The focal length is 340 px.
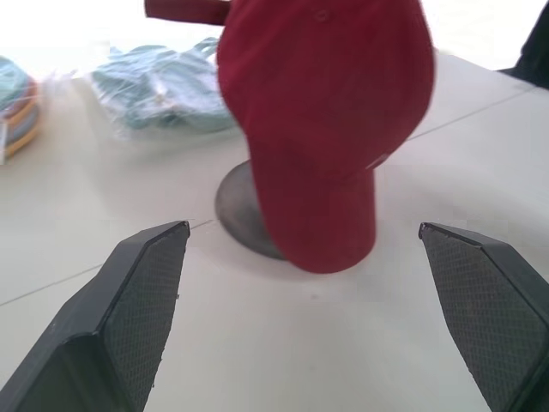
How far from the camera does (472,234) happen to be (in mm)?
86

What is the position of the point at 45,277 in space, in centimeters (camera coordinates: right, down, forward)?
(-19.1, 5.8, 27.8)

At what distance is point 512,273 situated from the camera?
0.225 feet

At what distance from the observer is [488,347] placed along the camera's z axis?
0.233 ft

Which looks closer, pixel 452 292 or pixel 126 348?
pixel 126 348

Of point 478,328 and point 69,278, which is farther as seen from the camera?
point 69,278

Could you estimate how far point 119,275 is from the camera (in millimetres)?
66

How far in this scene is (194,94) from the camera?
421 mm

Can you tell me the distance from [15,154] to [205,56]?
0.29 m

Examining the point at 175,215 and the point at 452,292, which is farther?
the point at 175,215

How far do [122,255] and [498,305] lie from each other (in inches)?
3.11

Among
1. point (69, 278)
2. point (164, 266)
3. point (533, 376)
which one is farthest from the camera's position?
point (69, 278)

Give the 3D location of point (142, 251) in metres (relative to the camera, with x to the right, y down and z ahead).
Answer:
(-0.029, 0.010, 0.073)

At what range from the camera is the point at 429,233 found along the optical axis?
10.2 centimetres

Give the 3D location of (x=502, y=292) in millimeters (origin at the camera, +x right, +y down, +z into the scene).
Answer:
(46, 17, 68)

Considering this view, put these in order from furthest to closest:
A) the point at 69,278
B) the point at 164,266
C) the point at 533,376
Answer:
1. the point at 69,278
2. the point at 164,266
3. the point at 533,376

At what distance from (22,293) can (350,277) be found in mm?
269

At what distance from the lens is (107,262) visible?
0.07 metres

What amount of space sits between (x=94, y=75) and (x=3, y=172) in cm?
15.7

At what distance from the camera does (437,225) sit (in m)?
0.10

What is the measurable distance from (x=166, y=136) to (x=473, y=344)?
0.43 m

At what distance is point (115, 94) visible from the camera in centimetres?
40.9
